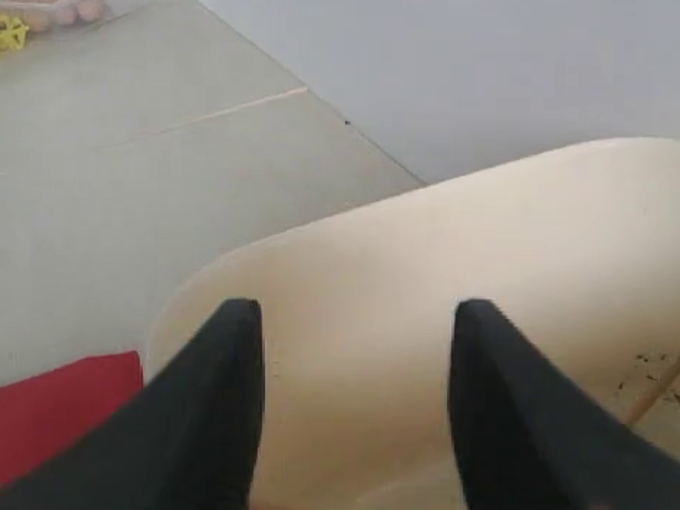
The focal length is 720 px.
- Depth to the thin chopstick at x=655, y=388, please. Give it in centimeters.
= 35.3
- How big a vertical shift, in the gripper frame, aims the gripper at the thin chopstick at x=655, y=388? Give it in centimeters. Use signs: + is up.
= -15.8
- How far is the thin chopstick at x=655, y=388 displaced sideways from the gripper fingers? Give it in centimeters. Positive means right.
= +14.8
